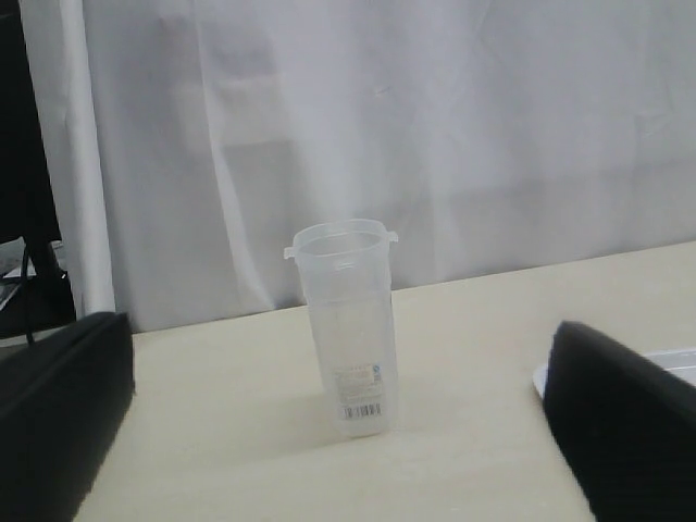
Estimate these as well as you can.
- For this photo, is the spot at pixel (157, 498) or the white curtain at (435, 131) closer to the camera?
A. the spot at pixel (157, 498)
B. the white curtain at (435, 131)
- A
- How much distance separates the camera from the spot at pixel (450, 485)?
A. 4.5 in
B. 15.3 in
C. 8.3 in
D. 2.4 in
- B
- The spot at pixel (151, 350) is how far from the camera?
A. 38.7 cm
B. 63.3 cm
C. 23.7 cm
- B
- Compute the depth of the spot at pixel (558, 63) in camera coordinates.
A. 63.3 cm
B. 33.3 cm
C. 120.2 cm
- A
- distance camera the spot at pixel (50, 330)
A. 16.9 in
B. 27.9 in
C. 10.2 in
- B
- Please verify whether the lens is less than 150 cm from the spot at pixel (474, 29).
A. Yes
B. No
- A
